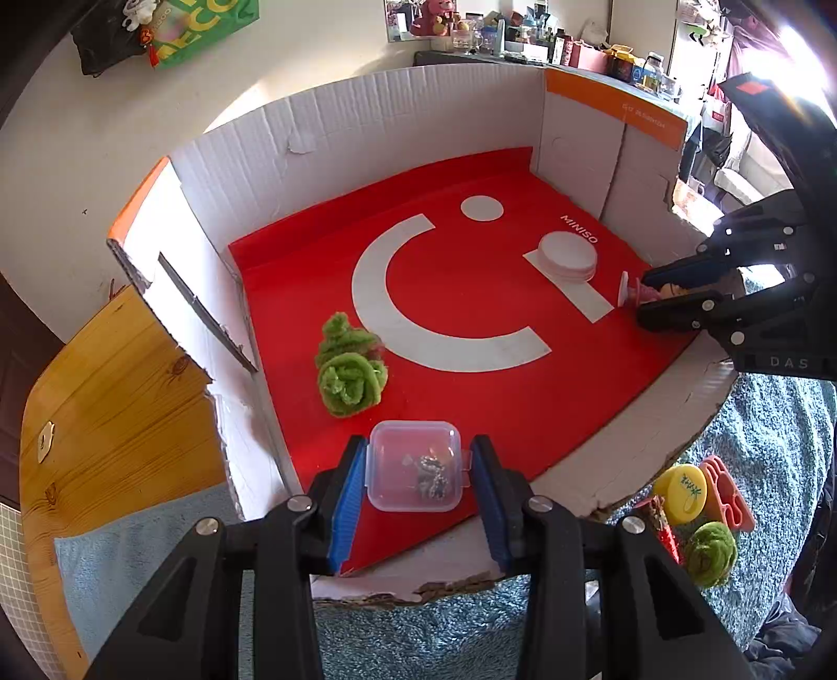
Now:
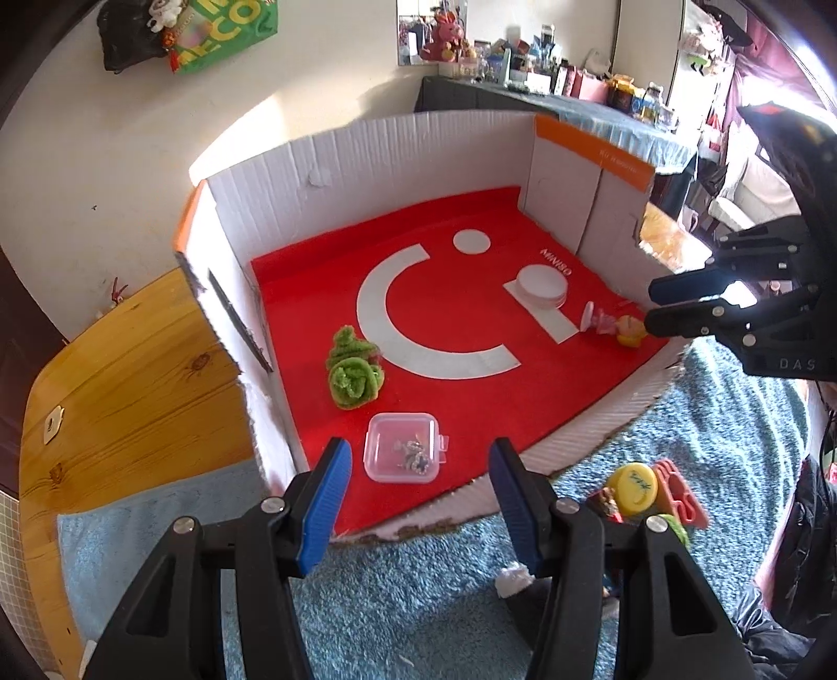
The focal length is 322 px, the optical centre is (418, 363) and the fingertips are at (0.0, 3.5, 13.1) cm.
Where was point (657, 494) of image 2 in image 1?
[707, 498]
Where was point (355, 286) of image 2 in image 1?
[350, 266]
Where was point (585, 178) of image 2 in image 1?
[605, 135]
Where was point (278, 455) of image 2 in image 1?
[260, 478]
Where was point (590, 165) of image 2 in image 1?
[611, 121]
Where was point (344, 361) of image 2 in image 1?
[336, 359]
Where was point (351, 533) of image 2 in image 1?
[356, 574]
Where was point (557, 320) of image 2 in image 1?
[589, 295]
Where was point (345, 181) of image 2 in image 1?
[331, 146]
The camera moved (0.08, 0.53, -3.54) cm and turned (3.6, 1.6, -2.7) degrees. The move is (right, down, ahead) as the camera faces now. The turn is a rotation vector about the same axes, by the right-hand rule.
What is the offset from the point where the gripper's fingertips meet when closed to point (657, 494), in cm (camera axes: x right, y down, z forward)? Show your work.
Match in image 1: (707, 498)
Lens distortion: too large to triangulate
Estimated depth ~ 13.4 cm
Right of the camera ~ 13.6 cm
Down from the camera ~ 7.4 cm
From the fingertips = (right, down, depth) - fingertips = (13.6, 7.4, 13.4) - (0.0, 3.5, 13.1) = (13.6, 3.9, 0.3) cm
Between the fingers? no
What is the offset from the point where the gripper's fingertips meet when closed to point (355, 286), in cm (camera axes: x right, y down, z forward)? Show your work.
Match in image 1: (350, 266)
Lens distortion: small
With the camera's turn undone = (350, 266) rotated by (-3.6, -1.6, 2.7) degrees = (346, 284)
Shift in x = 346 - 355 = -9 px, too small to triangulate
Estimated depth ~ 23.2 cm
Right of the camera ~ -4.7 cm
Down from the camera ~ -5.7 cm
From the fingertips = (right, down, depth) - fingertips = (-4.7, -5.7, 23.2) - (0.0, 3.5, 13.1) = (-4.7, -9.2, 10.1) cm
Between the fingers? no
